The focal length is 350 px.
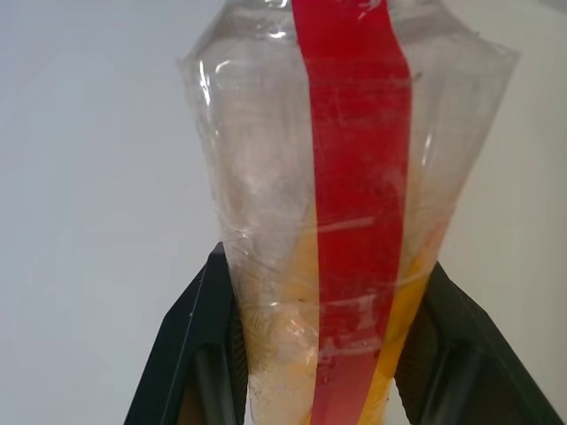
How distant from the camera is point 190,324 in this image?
0.205ft

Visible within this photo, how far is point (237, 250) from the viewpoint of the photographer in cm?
6.5

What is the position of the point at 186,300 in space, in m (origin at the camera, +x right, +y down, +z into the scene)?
(-0.019, 0.017, 0.067)

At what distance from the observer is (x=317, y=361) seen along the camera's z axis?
6.7 centimetres

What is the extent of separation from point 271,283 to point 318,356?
0.017 meters

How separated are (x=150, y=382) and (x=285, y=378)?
2.7 centimetres

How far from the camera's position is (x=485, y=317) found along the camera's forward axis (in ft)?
0.217

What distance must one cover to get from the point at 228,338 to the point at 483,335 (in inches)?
1.81

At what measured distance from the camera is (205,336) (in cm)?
6.1

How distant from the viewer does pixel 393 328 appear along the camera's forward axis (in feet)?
0.213

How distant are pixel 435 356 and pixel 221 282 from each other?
42 mm

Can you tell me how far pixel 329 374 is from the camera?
0.068m

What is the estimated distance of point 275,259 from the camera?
6.2 centimetres

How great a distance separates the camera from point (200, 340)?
0.198 feet

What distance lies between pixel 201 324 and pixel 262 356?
0.054 feet

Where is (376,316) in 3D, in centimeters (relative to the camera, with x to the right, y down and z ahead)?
(1.7, 1.8, 6.3)

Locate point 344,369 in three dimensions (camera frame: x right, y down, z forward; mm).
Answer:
(12, 30, 67)
